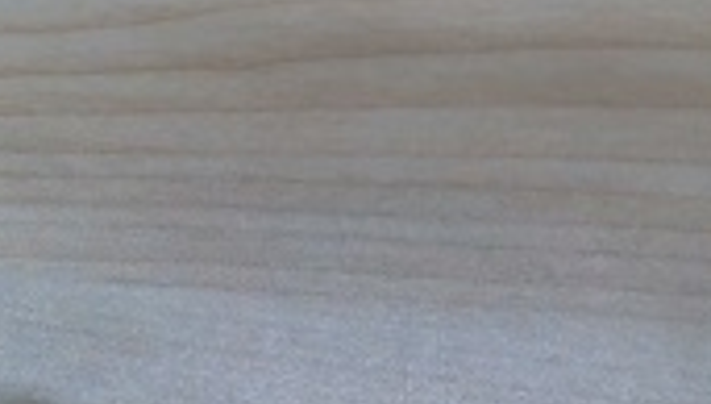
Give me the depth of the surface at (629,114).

Depth: 12.2 centimeters.

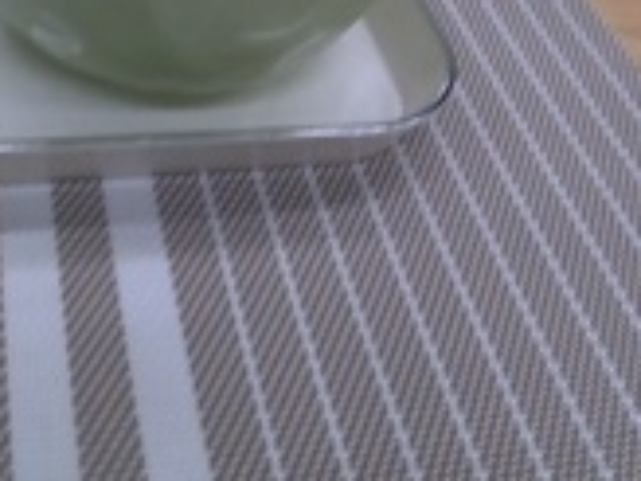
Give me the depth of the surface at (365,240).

Depth: 19.3 centimeters.

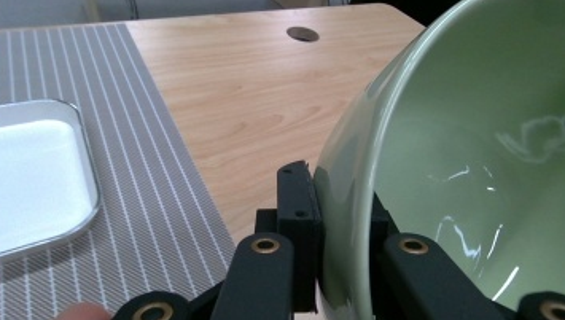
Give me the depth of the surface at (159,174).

Depth: 28.7 centimeters.

